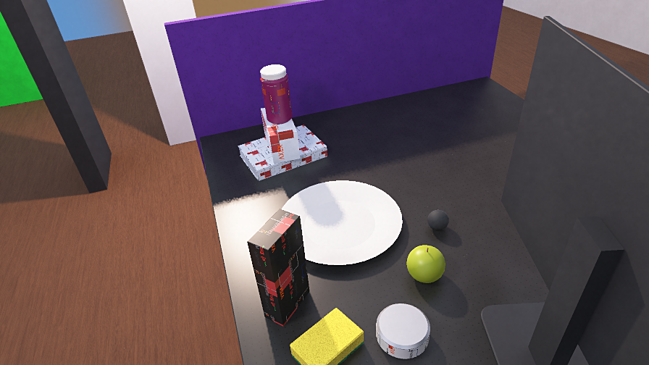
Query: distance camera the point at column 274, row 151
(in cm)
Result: 107.5
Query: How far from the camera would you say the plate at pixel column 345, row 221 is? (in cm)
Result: 95.1
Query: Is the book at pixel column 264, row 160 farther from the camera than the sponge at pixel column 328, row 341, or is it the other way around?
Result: book
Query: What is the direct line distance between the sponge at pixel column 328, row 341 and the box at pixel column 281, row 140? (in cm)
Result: 52.0
